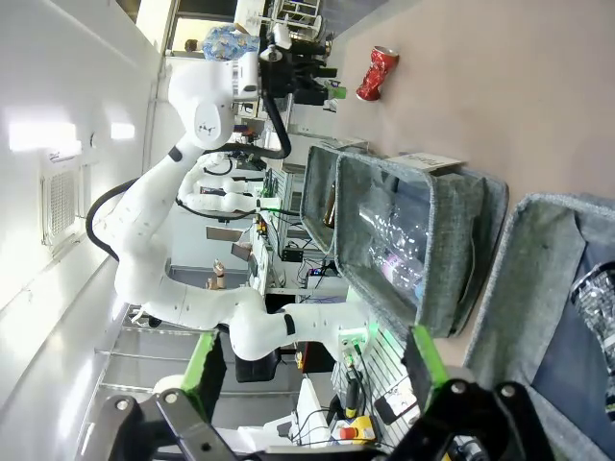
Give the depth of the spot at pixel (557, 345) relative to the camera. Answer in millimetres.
Looks like 266 millimeters.
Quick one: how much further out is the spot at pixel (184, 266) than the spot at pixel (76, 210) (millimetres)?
About 2751 millimeters further away.
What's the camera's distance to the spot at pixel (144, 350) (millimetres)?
About 3839 millimeters from the camera.
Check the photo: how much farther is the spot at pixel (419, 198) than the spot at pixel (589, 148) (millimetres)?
295 millimeters, approximately.
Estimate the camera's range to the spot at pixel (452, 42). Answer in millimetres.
Around 457 millimeters.
